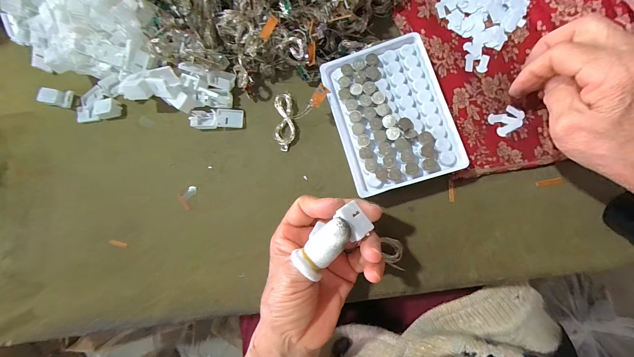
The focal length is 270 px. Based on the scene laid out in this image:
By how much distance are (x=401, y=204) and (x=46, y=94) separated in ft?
1.374

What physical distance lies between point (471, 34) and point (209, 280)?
1.189 feet

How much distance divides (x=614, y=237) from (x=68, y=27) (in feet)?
1.844

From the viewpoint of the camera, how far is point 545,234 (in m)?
0.245

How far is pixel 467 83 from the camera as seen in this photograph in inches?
10.12

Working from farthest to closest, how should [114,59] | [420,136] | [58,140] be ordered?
1. [58,140]
2. [114,59]
3. [420,136]

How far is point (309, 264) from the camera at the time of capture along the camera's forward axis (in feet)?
0.626

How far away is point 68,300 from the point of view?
1.062 ft

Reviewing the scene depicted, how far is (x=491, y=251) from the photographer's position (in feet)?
0.818

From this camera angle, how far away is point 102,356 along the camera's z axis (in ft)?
3.327

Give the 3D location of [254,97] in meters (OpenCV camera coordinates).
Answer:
(-0.068, -0.087, 0.292)

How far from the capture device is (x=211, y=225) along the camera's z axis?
29.4 cm

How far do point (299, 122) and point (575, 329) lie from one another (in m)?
0.912

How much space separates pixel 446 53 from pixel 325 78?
12.0 centimetres

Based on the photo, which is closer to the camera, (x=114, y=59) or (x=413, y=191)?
(x=413, y=191)

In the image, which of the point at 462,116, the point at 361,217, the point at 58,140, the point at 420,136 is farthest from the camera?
the point at 58,140

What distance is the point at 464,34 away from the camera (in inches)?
10.42

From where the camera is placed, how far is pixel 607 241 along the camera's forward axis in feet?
0.763

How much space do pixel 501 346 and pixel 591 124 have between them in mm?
208

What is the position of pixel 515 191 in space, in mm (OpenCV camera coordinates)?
(185, 12, 252)

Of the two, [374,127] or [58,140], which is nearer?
[374,127]

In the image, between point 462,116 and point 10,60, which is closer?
point 462,116

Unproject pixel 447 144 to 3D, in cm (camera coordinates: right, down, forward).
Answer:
(11.2, -2.9, 23.2)
